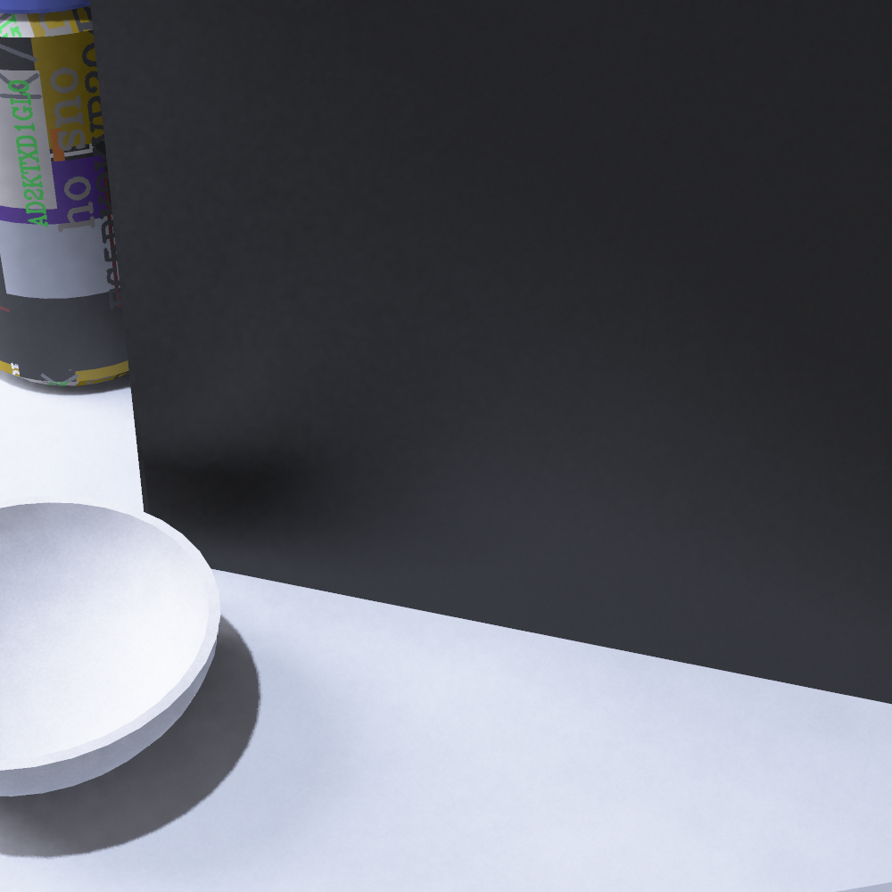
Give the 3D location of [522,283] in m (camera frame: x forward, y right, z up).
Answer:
(0.358, 0.018, 0.039)

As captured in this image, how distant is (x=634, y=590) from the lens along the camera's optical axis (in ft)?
1.338

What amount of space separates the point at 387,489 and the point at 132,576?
0.250 feet

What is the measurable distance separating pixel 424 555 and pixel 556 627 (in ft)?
0.142

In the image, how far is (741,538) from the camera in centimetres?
38.8

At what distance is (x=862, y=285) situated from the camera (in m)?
0.337

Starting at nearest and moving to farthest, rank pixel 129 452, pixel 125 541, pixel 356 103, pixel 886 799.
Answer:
1. pixel 356 103
2. pixel 886 799
3. pixel 125 541
4. pixel 129 452

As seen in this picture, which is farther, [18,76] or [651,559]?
[18,76]

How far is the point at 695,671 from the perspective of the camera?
1.369 ft

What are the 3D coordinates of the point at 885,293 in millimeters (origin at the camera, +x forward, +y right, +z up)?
(337, 99, 34)

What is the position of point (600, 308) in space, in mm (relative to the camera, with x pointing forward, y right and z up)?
(357, 37, 33)

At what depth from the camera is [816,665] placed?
40.9 cm

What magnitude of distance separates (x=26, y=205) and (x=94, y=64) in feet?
0.166

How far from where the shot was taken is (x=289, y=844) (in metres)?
0.365

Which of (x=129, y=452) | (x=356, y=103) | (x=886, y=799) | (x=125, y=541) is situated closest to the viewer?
(x=356, y=103)

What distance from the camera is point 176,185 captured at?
1.194ft

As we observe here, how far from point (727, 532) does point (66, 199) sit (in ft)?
0.744

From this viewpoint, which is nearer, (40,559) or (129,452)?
(40,559)

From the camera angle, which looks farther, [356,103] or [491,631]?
[491,631]

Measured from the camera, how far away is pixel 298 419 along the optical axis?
15.72 inches

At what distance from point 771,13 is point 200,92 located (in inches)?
5.15

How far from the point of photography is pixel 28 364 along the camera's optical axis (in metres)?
0.498

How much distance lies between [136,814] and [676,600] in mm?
153
